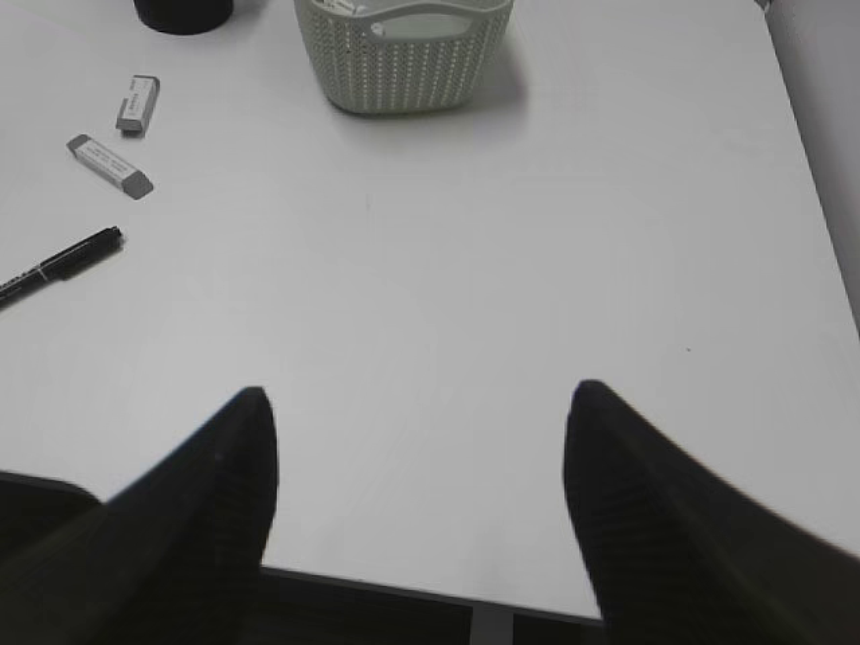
The off-center distance of the basket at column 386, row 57 from the gripper centerline is 0.8 inches left.
In the photo, the black pen is found to the left of the gripper.
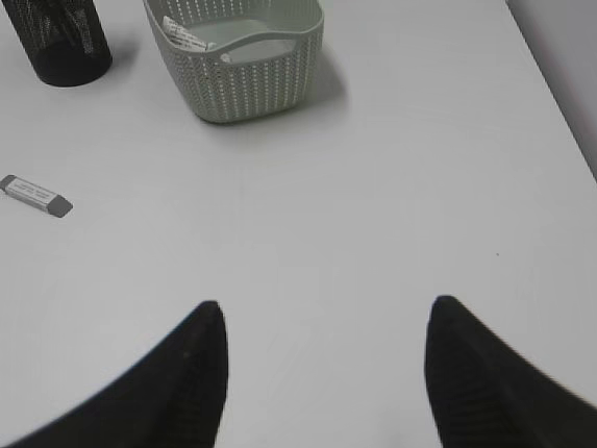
The off-center distance of the eraser at column 49, row 202 from the gripper centerline is 8.8 inches left.
In the photo, the basket at column 257, row 72 is found to the left of the gripper.
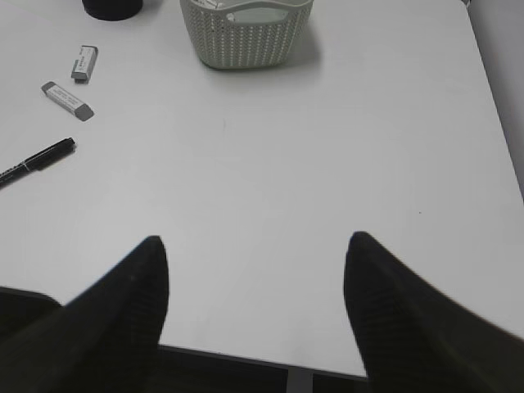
The off-center distance of the black pen from the gripper centerline is 7.5 inches left.
In the photo, the basket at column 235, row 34 is found to the left of the gripper.
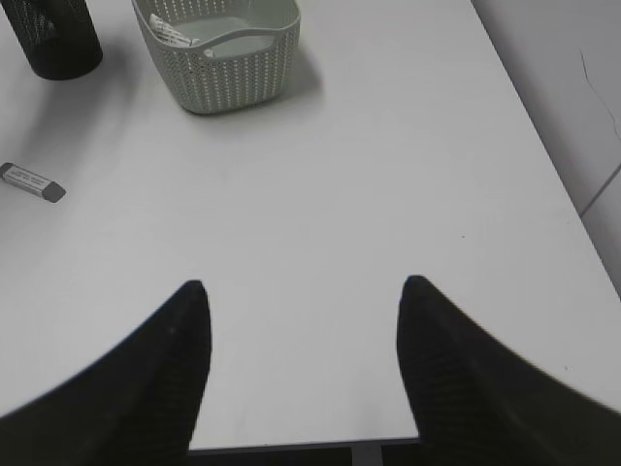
The off-center distance of the eraser at column 17, row 177 from the gripper centerline is 9.9 inches left.
